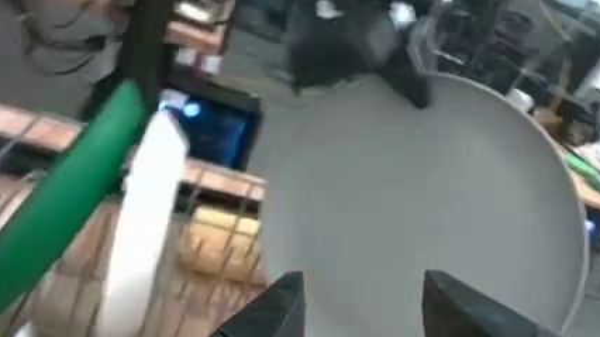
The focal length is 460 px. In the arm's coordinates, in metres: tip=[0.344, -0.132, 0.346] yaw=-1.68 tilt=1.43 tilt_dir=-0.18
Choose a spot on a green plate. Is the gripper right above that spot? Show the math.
Green plate: pixel (31, 241)
Spot straight below the gripper: below the picture
Error right in the picture ≈ -0.153 m
Error up in the picture ≈ 0.169 m
Picture right, in the arm's axes = (cos(yaw), sin(yaw)) = (cos(-1.68), sin(-1.68)) = (-0.109, -0.994)
Picture up, in the arm's axes = (-sin(yaw), cos(yaw)) = (0.994, -0.109)
Move = error right × picture right + error up × picture up = -0.153 × (-0.109, -0.994) + 0.169 × (0.994, -0.109) = (0.185, 0.134) m
Target = tip + move = (0.344, -0.132) + (0.185, 0.134) = (0.529, 0.002) m
Length of the move = √(0.185² + 0.134²) = 0.228 m
Lined up (within 0.02 m)? 0.228 ≥ 0.02, so no
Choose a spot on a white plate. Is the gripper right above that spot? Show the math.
White plate: pixel (413, 191)
Spot straight below the gripper: below the picture
Error right in the picture ≈ 0.094 m
Error up in the picture ≈ 0.260 m
Picture right, in the arm's axes = (cos(yaw), sin(yaw)) = (cos(-1.68), sin(-1.68)) = (-0.109, -0.994)
Picture up, in the arm's axes = (-sin(yaw), cos(yaw)) = (0.994, -0.109)
Move = error right × picture right + error up × picture up = 0.094 × (-0.109, -0.994) + 0.260 × (0.994, -0.109) = (0.248, -0.122) m
Target = tip + move = (0.344, -0.132) + (0.248, -0.122) = (0.592, -0.254) m
Length of the move = √(0.248² + (-0.122)²) = 0.276 m
Lined up (within 0.02 m)? 0.276 ≥ 0.02, so no
